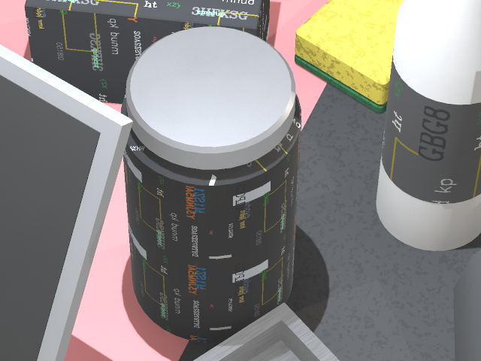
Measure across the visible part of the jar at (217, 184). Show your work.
Actual span ≈ 8.0 cm
Edge pixels: (125, 184), (297, 184)
Span in pixels = 297 - 125 = 172 px
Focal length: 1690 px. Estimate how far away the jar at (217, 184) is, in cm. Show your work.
Distance from the camera = focal length * actual span / span in pixels = 1690 * 8.0 / 172 = 78.6 cm
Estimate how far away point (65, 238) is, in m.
0.730
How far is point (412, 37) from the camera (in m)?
0.773
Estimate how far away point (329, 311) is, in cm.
85.1
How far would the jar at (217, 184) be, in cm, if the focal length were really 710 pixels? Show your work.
Distance from the camera = focal length * actual span / span in pixels = 710 * 8.0 / 172 = 33.0 cm
